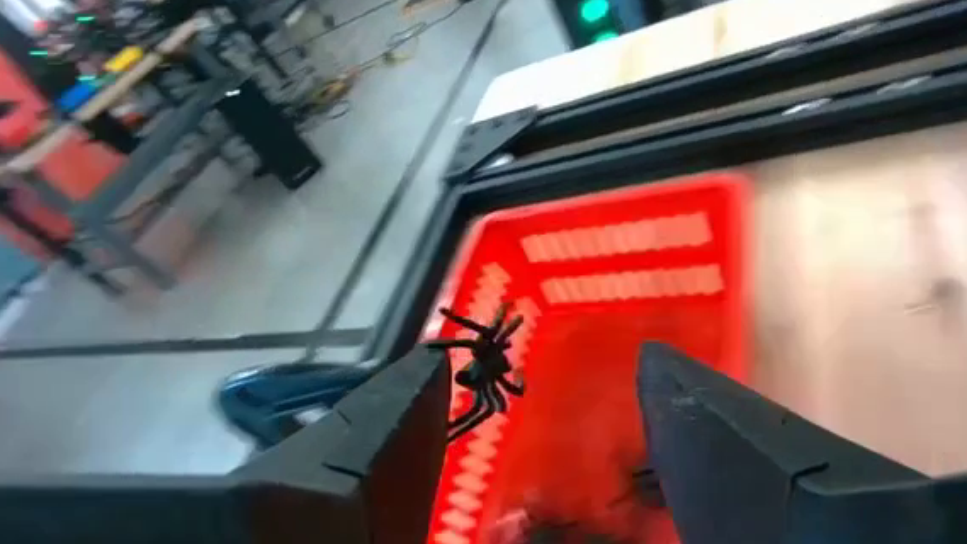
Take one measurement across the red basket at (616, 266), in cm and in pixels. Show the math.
Physical size: about 12.2 cm
Edges: (582, 520), (588, 195)
Size in the image = sqrt((588 - 582)^2 + (520 - 195)^2) = 325 px
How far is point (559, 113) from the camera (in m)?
0.357
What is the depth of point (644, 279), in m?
0.234
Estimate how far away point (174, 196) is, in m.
3.033
